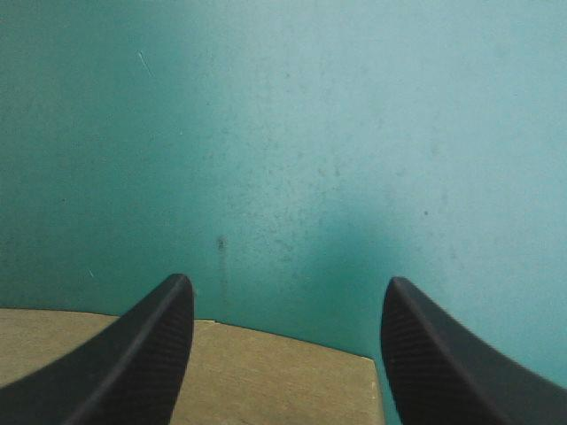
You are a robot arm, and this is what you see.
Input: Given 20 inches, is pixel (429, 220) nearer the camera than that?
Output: yes
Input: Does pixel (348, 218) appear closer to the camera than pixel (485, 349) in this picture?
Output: no
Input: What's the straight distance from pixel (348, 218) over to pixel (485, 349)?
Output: approx. 7.7 inches
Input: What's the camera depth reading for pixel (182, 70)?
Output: approx. 12.1 inches
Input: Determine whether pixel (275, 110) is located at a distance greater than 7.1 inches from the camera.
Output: yes
